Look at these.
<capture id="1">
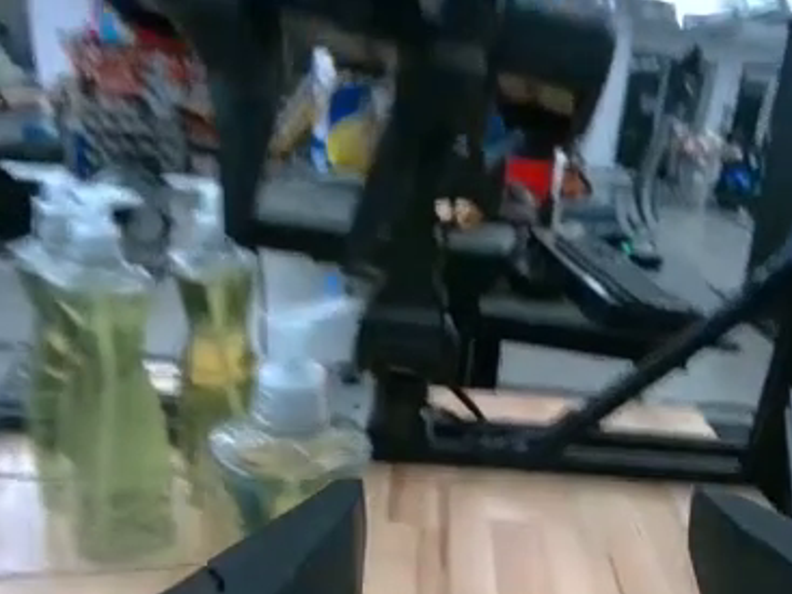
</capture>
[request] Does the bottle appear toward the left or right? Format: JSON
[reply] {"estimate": "left"}
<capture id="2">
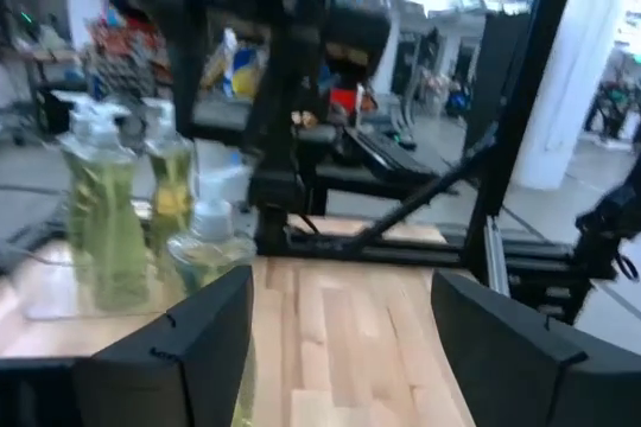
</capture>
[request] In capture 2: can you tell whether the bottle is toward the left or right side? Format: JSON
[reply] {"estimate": "left"}
